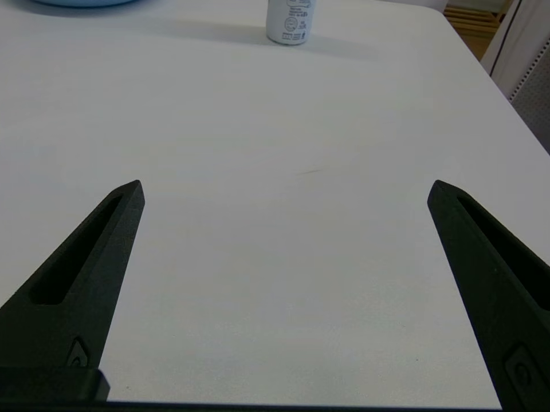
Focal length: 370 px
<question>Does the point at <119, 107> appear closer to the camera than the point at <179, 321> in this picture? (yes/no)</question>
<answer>no</answer>
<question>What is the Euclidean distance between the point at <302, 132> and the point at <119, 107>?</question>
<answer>The distance is about 0.169 meters.</answer>
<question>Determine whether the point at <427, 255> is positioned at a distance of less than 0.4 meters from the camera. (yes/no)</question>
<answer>yes</answer>
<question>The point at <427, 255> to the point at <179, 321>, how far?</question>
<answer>Close to 0.168 meters.</answer>
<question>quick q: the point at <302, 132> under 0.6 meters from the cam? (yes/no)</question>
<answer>yes</answer>
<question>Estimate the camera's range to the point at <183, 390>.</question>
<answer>Around 0.177 meters.</answer>
